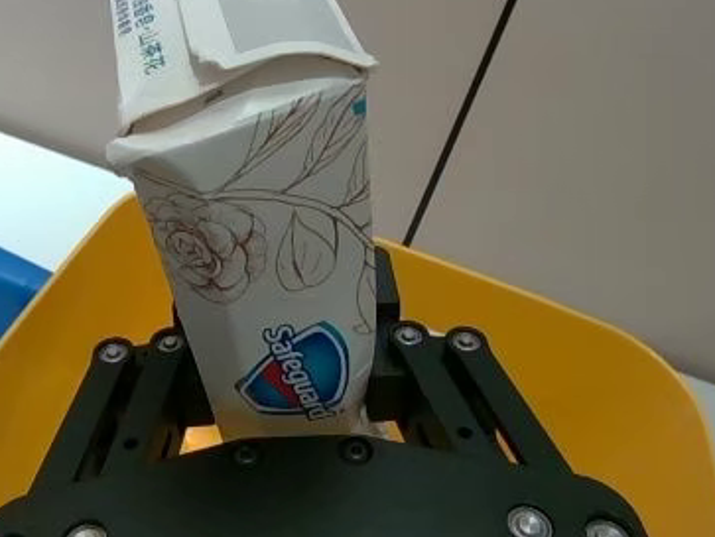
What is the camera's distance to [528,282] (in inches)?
17.70

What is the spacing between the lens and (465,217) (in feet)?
1.405

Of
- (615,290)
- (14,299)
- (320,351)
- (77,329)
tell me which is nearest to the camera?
(320,351)

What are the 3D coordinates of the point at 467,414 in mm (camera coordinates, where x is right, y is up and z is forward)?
(19, -25, 143)

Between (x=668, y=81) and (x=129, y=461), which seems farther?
(x=668, y=81)

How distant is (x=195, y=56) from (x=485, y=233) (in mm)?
342

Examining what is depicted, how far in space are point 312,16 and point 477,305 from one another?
16.5 centimetres

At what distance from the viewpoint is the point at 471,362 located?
6.04 inches

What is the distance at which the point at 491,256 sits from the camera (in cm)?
44.3

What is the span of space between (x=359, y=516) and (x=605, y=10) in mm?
291

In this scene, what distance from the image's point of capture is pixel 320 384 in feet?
0.466

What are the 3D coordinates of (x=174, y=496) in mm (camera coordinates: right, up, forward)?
(-27, -33, 114)

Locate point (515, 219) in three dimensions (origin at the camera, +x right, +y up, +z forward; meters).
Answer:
(0.082, 0.027, 0.423)

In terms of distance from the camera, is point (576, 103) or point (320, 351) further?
point (576, 103)

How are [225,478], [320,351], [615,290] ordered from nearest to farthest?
[225,478] < [320,351] < [615,290]

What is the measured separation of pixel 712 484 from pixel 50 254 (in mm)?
294

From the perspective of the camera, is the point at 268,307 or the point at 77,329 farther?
the point at 77,329

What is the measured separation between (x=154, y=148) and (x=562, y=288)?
37.6 cm

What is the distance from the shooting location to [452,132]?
0.395 metres

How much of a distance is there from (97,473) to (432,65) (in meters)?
0.286

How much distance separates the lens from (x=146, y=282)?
285 millimetres

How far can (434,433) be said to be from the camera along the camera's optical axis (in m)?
0.143

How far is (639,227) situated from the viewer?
0.412 meters
